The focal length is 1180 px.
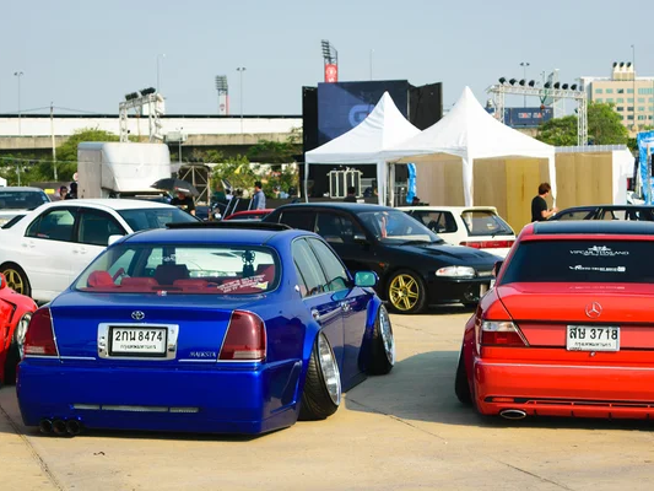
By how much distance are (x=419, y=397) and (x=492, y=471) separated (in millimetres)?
2636

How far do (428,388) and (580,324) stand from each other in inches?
95.5

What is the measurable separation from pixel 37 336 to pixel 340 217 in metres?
9.53

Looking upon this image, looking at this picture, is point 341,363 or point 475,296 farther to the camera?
point 475,296

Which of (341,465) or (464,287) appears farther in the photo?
(464,287)

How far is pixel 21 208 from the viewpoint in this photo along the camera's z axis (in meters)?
31.8

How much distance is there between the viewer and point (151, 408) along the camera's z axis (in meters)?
7.00

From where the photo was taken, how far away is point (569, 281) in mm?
7837

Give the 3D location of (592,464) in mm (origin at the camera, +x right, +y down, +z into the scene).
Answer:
(1493, 1233, 6673)

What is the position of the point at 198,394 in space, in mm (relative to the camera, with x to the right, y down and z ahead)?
(-751, 869, 6894)

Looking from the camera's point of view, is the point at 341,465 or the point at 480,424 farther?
the point at 480,424

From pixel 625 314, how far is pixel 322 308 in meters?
2.08

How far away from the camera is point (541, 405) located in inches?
292

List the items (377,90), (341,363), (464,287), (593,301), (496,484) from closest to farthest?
(496,484)
(593,301)
(341,363)
(464,287)
(377,90)

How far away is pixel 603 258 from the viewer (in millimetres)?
8019

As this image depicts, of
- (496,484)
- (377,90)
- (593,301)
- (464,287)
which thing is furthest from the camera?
(377,90)

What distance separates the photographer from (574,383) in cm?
727

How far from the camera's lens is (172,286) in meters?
7.60

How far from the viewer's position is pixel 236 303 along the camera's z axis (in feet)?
23.4

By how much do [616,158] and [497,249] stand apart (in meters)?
13.0

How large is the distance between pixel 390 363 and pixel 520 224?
20.9 metres

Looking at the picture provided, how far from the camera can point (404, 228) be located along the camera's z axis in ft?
54.9

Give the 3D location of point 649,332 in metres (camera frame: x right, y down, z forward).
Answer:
(1.98, 0.53, 7.26)
